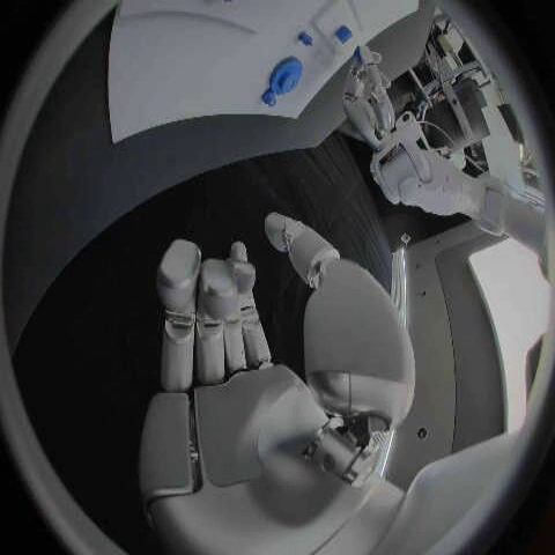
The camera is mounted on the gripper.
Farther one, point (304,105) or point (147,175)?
Point (304,105)

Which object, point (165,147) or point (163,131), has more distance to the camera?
Point (165,147)

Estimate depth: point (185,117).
141 mm

